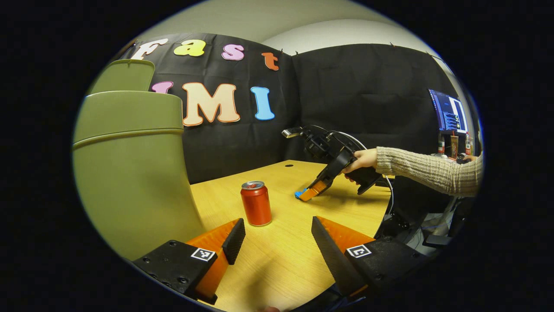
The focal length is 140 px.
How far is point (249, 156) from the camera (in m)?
0.810
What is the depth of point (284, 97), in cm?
95.5
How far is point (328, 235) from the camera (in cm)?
9.7
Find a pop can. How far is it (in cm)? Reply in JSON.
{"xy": [256, 204], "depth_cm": 25.2}
